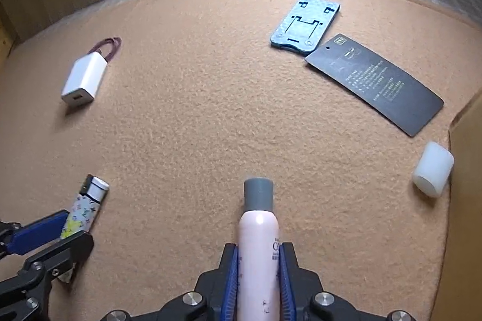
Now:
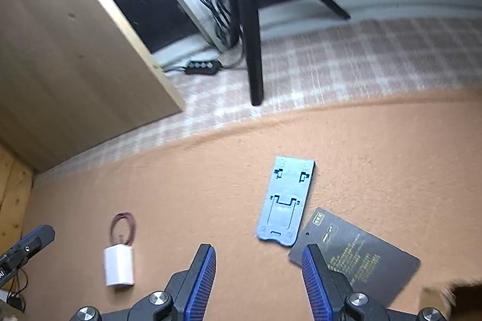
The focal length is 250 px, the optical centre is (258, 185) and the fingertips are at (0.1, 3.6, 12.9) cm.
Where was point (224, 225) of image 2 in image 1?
[231, 34]
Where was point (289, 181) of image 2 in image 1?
[313, 10]
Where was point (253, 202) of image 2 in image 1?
[270, 21]
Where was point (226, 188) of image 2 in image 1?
[242, 10]
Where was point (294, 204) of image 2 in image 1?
[316, 24]
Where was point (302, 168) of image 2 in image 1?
[327, 5]
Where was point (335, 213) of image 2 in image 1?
[357, 42]
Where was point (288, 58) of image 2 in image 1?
out of view
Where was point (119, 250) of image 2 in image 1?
[94, 57]
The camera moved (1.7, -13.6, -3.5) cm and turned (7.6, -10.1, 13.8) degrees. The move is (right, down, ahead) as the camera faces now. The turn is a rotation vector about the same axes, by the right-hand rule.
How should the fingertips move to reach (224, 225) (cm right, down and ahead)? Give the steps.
In image 1: (231, 34)
Lens distortion: too large to triangulate
Depth by eye ~ 23.8 cm
Right of the camera = (x - centre x) * depth / focal length = (224 - 258) * 23.8 / 250 = -3.2 cm
Down from the camera = (y - centre y) * depth / focal length = (225 - 185) * 23.8 / 250 = 3.8 cm
Offset = (right, down, depth) - fingertips = (-3.2, 3.8, 23.8) - (0.1, 3.6, 12.9) = (-3.3, 0.2, 10.9) cm
Between the fingers? no
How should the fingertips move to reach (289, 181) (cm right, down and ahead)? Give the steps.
In image 1: (313, 10)
Lens distortion: too large to triangulate
Depth by eye ~ 22.1 cm
Right of the camera = (x - centre x) * depth / focal length = (289 - 258) * 22.1 / 250 = 2.7 cm
Down from the camera = (y - centre y) * depth / focal length = (181 - 185) * 22.1 / 250 = -0.4 cm
Offset = (right, down, depth) - fingertips = (2.7, -0.4, 22.1) - (0.1, 3.6, 12.9) = (2.6, -4.0, 9.2) cm
Between the fingers? no
